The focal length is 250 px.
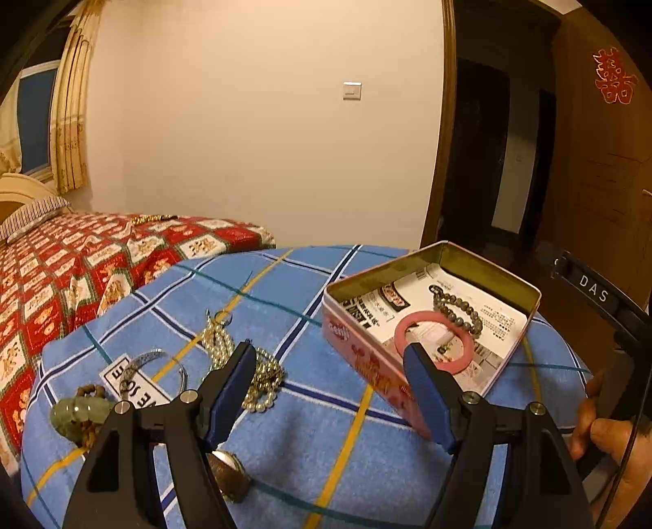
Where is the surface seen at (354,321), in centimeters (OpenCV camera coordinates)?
(1.8, 2.9, 17.8)

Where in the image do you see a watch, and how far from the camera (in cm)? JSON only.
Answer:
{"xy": [230, 472], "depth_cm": 10.7}

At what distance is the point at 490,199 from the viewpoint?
7.808 ft

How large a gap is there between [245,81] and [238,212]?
82.2 cm

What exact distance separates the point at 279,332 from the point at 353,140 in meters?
1.168

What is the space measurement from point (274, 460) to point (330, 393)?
6.8cm

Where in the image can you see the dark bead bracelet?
(458,311)

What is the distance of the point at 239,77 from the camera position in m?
1.010

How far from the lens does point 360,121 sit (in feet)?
3.442

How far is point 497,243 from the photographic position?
2.470 meters

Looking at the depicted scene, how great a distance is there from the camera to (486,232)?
2.603 metres

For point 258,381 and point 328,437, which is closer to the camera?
point 328,437

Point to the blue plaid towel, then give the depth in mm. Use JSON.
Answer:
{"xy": [318, 407], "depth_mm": 164}

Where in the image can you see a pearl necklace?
[270,370]

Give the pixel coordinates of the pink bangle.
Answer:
(434, 344)

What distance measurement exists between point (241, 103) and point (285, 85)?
27.9 centimetres

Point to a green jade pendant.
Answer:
(75,411)

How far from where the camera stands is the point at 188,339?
0.677 ft

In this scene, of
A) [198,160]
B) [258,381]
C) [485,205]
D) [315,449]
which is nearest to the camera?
[315,449]

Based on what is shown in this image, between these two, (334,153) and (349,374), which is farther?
(334,153)

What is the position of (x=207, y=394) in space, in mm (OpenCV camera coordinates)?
(-43, 40, 74)

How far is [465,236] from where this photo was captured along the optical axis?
2479mm

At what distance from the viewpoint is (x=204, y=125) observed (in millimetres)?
1196
